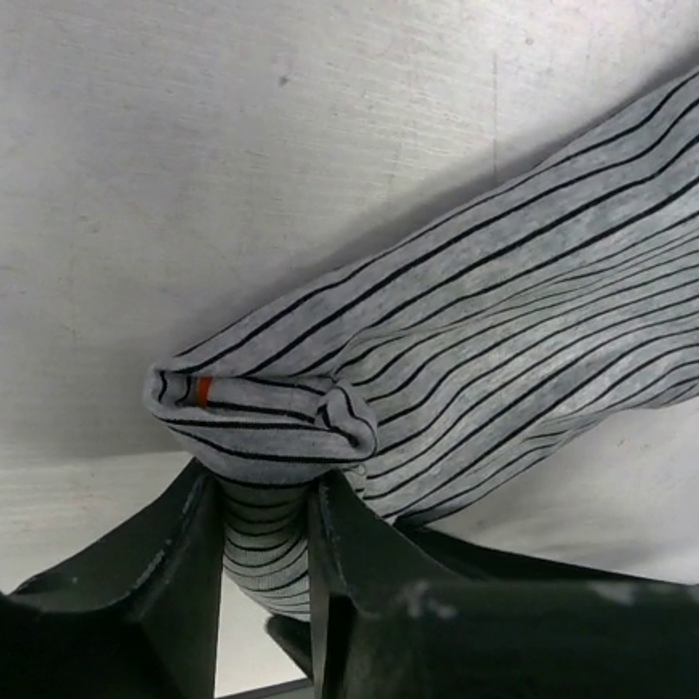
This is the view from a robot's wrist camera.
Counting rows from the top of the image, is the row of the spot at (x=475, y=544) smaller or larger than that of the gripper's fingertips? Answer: larger
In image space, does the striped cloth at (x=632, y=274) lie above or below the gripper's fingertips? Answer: above
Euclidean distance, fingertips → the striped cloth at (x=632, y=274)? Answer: 3.8 in
